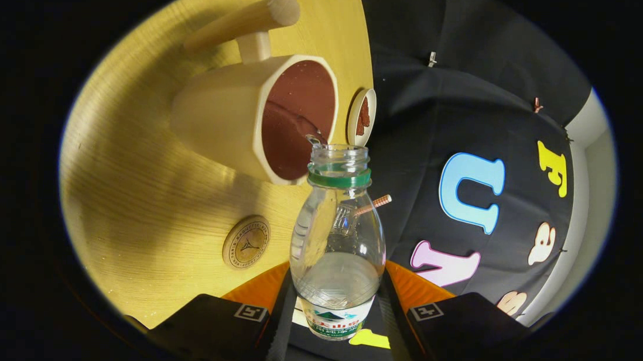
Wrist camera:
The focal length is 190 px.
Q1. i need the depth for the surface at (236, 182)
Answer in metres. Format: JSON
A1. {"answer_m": 0.205}

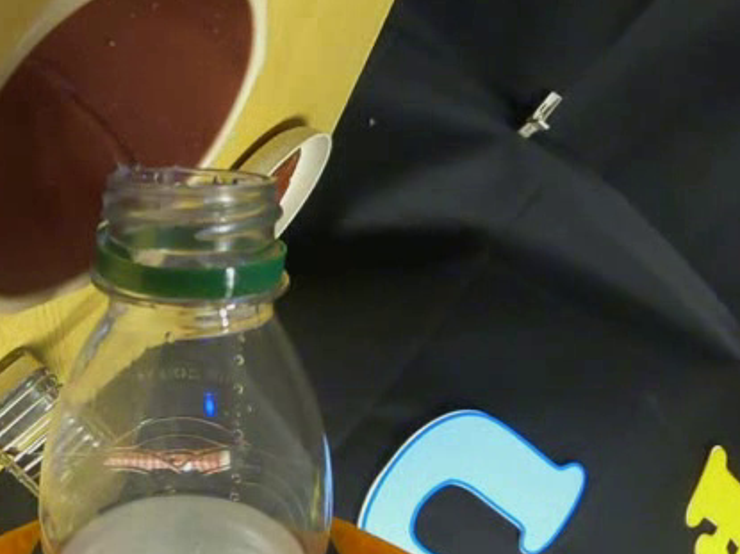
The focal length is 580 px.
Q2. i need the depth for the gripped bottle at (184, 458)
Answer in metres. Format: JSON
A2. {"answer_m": 0.090}

